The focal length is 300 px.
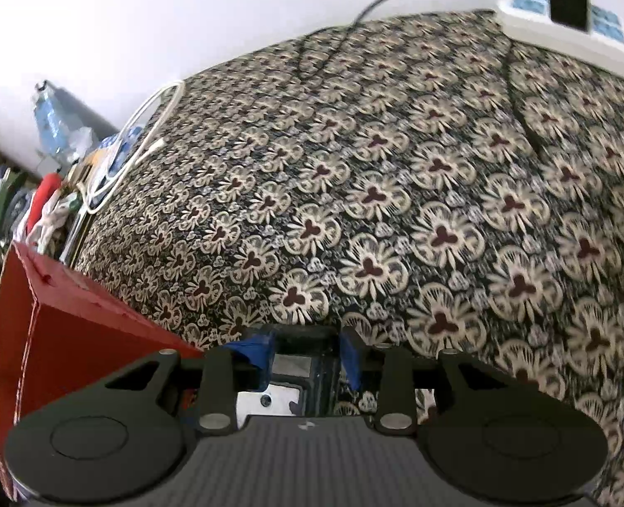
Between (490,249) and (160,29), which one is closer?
(490,249)

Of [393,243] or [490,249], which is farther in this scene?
[393,243]

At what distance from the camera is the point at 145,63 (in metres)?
0.45

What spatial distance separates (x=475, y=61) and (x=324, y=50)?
6.88 inches

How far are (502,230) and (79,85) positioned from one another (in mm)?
904

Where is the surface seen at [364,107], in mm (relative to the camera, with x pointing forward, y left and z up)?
(233, -44, 120)

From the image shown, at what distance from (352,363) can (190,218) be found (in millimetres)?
233

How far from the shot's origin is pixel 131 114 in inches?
24.95

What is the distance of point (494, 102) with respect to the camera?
179 millimetres

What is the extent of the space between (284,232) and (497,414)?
0.603ft

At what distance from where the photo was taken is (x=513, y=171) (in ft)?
0.52

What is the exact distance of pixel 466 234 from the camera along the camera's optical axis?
0.519ft

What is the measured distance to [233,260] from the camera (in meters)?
0.23

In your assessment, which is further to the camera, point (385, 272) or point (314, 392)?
point (385, 272)

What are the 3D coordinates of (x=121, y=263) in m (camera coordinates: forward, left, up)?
(0.313, 0.223, -0.012)

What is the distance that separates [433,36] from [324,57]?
12.2 cm

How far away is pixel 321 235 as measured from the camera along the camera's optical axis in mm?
202

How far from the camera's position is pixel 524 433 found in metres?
0.04

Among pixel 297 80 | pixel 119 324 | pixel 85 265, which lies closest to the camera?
pixel 119 324

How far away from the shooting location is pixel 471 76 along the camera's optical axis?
197 mm

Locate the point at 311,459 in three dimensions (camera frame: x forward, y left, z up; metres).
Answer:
(0.045, 0.000, -0.035)

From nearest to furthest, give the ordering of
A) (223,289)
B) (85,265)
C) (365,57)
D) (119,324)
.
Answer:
(119,324), (223,289), (365,57), (85,265)

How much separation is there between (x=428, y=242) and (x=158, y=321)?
225 millimetres
